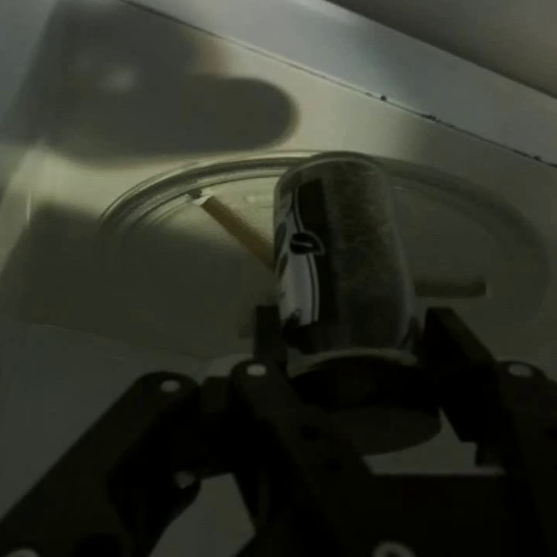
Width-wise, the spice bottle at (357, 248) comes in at 1.6 in.
